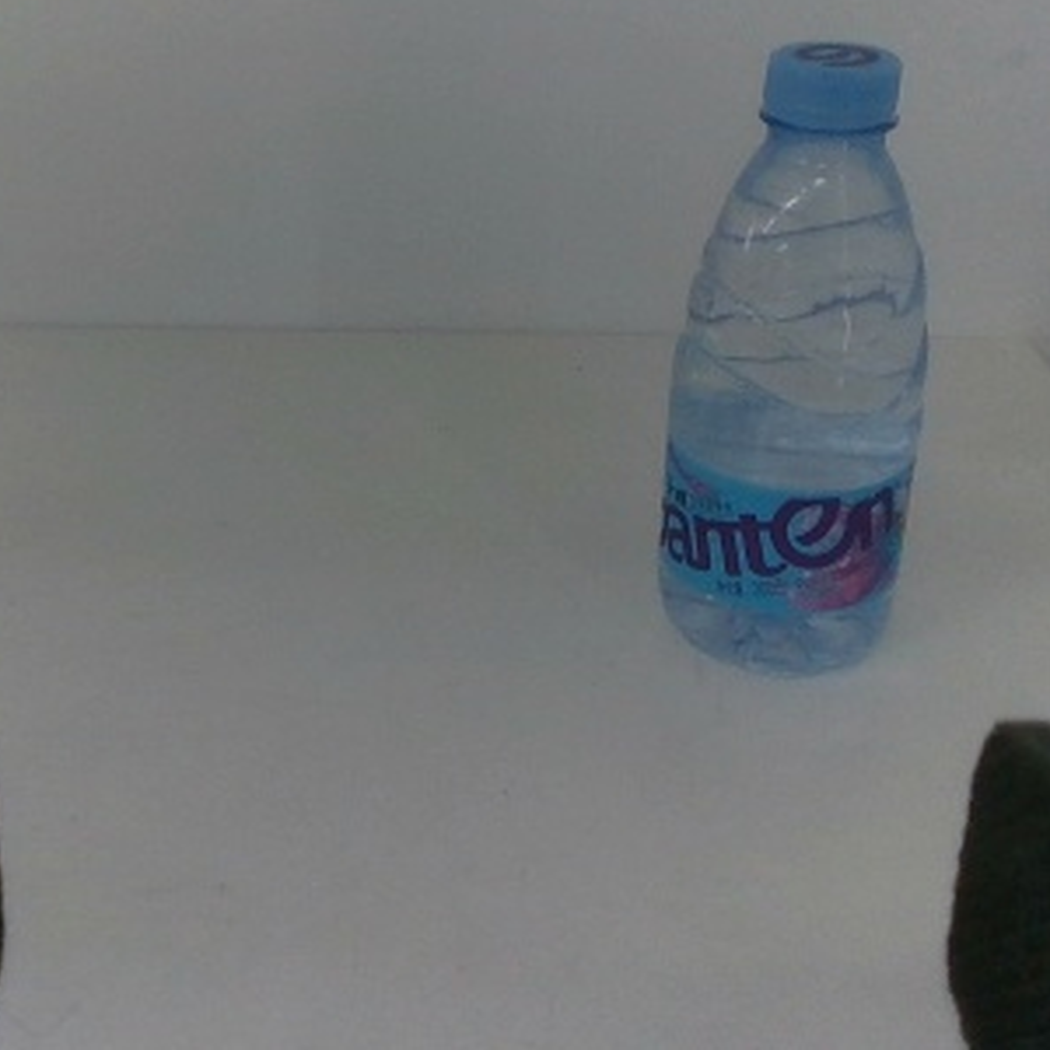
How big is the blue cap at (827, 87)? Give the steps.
True size ~ 3.1 cm
Opposite edges: (764, 87), (897, 87)
Size in pixels = 897 - 764 = 133 px
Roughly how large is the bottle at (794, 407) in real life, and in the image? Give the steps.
True size ~ 16.9 cm
Opposite edges: (765, 671), (835, 45)
Size in pixels = sqrt((835 - 765)**2 + (671 - 45)**2) = 630 px
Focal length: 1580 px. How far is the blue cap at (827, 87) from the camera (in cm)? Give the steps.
Depth = focal length * true size / size in pixels = 1580 * 3.1 / 133 = 36.8 cm
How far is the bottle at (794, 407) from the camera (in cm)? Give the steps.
Depth = focal length * true size / size in pixels = 1580 * 16.9 / 630 = 42.4 cm
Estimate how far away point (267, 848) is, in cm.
38.6
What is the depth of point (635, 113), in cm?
60.5
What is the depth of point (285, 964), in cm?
35.4
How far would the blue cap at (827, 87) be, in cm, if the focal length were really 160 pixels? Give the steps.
Depth = focal length * true size / size in pixels = 160 * 3.1 / 133 = 3.7 cm
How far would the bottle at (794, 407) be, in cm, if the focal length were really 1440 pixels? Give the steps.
Depth = focal length * true size / size in pixels = 1440 * 16.9 / 630 = 38.6 cm
